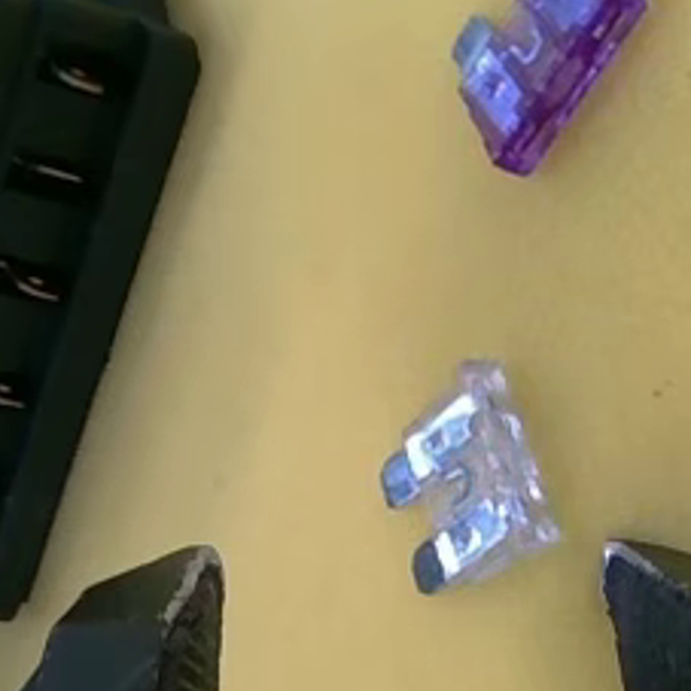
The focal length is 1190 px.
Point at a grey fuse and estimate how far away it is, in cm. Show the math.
Location: (467, 479)
Opposite edges: (437, 413), (493, 570)
Apparent size = sqrt((493 - 437)**2 + (570 - 413)**2) = 167 px
Actual size ~ 1.6 cm
Depth = focal length * actual size / apparent size = 1190 * 1.6 / 167 = 11.4 cm
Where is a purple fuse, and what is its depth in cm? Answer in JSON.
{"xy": [549, 47], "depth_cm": 10.5}
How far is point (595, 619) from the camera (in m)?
0.104
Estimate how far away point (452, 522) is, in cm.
11.6
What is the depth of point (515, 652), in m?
0.110
